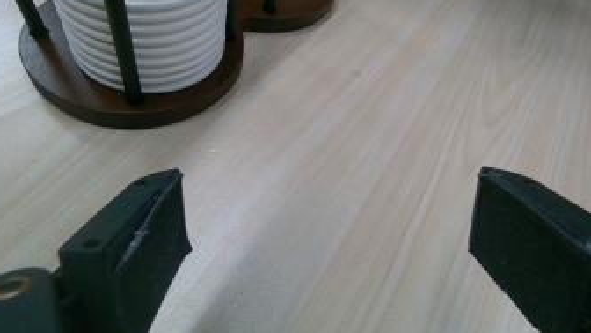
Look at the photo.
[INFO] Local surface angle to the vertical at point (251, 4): 90°
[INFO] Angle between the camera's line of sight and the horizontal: 54°
